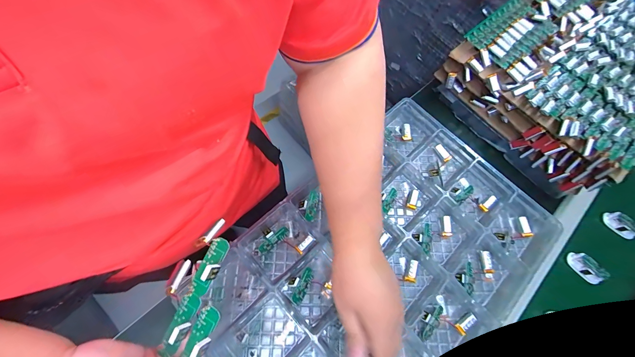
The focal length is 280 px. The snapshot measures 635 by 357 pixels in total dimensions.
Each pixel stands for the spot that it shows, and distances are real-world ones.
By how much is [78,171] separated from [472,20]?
1023 mm

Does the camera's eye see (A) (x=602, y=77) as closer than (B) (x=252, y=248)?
No

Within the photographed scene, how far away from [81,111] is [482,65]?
1.852ft

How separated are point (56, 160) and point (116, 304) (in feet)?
1.72

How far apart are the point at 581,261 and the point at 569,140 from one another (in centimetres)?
21.8

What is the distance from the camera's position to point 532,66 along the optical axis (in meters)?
0.48

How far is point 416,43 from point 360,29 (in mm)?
922

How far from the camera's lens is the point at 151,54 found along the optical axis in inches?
5.00

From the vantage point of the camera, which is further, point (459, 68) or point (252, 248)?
point (459, 68)

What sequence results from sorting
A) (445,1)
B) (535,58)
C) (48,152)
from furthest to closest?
(445,1), (535,58), (48,152)

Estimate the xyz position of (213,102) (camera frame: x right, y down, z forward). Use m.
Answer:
(-0.064, -0.047, 0.171)

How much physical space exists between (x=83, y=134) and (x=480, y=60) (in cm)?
56.5

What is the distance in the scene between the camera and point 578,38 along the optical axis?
0.53m

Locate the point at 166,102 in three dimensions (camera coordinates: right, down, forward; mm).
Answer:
(-78, -40, 144)

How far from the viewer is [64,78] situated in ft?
0.38

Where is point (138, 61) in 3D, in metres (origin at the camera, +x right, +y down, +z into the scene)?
(-0.081, -0.053, 0.125)

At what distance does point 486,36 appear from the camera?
1.645 ft

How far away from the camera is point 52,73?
0.11 metres

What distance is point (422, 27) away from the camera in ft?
3.17

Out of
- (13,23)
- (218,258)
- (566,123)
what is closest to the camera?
(13,23)

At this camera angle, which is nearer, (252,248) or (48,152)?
(48,152)

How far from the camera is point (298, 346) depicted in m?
0.35

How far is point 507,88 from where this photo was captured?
0.48 m
